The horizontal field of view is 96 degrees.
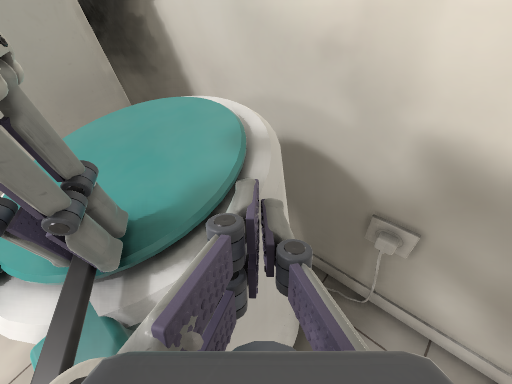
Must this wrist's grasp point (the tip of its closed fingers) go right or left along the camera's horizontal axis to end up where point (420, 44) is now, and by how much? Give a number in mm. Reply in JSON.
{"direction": "right", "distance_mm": 169}

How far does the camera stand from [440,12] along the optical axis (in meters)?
0.217

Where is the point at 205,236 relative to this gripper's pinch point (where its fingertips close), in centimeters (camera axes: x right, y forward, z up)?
(-4.3, 5.4, -1.7)

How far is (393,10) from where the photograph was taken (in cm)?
23.8

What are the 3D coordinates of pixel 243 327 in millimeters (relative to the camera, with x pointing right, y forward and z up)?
(-15, 276, -161)

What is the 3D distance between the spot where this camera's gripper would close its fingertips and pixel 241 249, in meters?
0.042

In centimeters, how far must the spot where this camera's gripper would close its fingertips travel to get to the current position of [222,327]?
5.9

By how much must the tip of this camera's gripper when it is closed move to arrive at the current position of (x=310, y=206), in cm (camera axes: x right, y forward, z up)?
(13.5, 45.4, -1.8)

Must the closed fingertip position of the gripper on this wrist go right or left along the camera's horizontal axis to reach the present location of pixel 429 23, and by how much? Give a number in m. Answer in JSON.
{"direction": "right", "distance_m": 0.167}

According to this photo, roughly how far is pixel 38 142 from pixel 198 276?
11.2 centimetres

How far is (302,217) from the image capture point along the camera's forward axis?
0.649 metres

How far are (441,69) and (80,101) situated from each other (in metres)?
0.591

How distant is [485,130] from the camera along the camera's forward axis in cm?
25.4

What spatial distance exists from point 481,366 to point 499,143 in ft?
1.985

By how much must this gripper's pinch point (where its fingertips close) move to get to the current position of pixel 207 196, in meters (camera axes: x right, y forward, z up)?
(-0.043, 0.063, 0.015)

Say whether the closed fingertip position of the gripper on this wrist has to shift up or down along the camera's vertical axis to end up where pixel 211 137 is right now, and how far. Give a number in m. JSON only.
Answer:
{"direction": "up", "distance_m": 0.077}

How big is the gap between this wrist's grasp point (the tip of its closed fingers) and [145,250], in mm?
96

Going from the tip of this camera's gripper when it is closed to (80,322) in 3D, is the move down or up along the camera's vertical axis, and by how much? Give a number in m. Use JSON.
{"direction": "down", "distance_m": 0.054}

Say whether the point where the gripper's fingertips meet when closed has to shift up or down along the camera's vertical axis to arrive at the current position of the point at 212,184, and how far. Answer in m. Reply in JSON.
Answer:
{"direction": "up", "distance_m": 0.025}

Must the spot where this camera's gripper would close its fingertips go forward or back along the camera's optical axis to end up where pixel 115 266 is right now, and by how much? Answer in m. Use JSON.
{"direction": "forward", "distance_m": 0.020}
